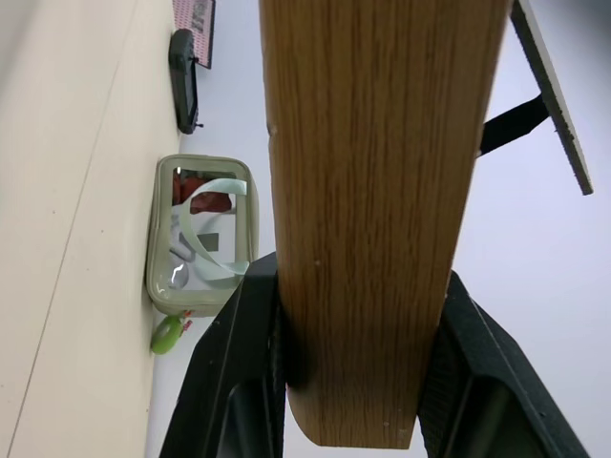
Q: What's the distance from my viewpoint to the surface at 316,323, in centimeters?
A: The surface at 316,323 sits about 6.8 cm away.
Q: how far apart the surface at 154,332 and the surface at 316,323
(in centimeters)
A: roughly 53.6 cm
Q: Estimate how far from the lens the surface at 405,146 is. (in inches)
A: About 2.2 in.
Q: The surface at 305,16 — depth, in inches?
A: Around 2.0 in.
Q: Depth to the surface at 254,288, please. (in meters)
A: I'd estimate 0.072 m.
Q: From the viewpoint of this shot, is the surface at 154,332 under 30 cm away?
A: No
